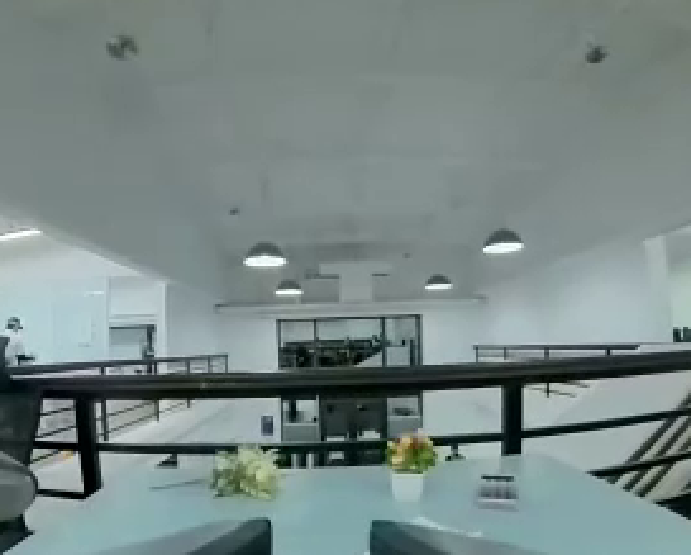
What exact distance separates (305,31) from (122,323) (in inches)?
177.37

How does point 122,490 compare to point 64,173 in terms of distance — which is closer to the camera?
point 122,490

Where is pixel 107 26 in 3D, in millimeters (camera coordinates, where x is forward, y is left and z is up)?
(2178, 1567, 1780)

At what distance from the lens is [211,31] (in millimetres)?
2507

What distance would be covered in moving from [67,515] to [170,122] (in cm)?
357.3

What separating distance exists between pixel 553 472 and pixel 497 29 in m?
3.229

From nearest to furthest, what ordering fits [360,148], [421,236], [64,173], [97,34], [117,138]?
1. [97,34]
2. [64,173]
3. [117,138]
4. [360,148]
5. [421,236]

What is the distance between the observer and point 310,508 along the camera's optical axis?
0.672m

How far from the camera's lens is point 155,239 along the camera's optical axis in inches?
173.84

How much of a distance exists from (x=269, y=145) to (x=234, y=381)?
349.3cm

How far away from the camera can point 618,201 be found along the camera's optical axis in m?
3.629

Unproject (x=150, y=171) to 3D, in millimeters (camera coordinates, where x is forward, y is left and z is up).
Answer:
(3766, 2025, 1174)

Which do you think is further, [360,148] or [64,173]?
[360,148]

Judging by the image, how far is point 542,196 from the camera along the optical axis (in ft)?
15.413

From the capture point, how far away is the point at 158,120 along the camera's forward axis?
10.756ft

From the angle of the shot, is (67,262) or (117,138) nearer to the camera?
(117,138)

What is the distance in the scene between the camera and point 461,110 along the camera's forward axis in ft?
12.333

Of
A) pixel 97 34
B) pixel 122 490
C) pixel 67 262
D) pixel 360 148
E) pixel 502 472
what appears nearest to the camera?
pixel 122 490

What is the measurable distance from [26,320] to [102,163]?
3212mm

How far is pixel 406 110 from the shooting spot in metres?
3.757

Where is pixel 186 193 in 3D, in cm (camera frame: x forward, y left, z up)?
(449.7, 193.2, 106.6)

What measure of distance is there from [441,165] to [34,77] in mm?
4153

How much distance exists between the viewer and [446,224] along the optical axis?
19.463ft
